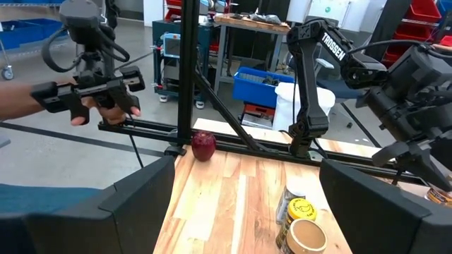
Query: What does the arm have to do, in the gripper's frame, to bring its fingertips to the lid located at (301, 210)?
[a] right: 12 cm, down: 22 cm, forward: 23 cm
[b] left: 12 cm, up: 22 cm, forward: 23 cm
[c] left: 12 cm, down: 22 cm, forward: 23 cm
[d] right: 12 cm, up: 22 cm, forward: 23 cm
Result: a
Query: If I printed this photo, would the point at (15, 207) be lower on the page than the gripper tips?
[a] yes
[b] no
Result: a
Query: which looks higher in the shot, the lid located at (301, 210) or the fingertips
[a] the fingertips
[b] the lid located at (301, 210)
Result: a
